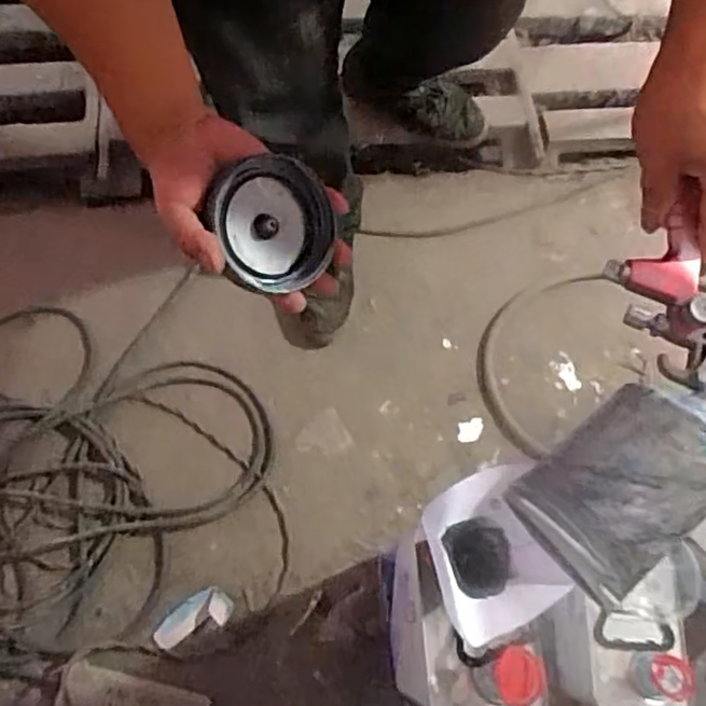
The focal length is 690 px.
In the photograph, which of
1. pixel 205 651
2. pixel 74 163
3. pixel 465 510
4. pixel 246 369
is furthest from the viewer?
pixel 74 163

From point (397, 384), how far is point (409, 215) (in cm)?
30.4

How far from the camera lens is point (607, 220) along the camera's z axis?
1173mm

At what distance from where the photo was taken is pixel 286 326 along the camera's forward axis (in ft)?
3.490

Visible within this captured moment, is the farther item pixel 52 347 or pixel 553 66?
pixel 553 66

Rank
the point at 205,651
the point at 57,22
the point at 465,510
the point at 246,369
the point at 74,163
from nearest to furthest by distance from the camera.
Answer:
1. the point at 57,22
2. the point at 465,510
3. the point at 205,651
4. the point at 246,369
5. the point at 74,163

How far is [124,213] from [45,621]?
610 millimetres

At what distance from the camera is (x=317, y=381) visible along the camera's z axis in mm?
1048

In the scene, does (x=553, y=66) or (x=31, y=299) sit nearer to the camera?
(x=31, y=299)

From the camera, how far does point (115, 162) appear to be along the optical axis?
1.111 metres

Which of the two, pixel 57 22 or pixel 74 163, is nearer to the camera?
pixel 57 22

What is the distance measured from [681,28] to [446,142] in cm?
74.3

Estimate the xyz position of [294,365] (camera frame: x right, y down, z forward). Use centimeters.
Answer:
(-8.9, 1.8, 104.8)

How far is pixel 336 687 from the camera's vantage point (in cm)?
91.8

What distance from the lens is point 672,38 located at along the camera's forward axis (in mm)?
421

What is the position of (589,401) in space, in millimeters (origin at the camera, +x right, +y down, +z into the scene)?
(367, 73, 1085)

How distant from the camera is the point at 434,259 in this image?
1.142 m

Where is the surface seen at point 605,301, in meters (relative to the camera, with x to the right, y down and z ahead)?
(0.410, -0.086, 1.121)

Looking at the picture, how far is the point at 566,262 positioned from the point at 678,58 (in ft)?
2.455

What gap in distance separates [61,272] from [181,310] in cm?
22.1

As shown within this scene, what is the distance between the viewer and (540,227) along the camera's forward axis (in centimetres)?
117.3

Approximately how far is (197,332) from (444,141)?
518 mm

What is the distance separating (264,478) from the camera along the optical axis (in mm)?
989
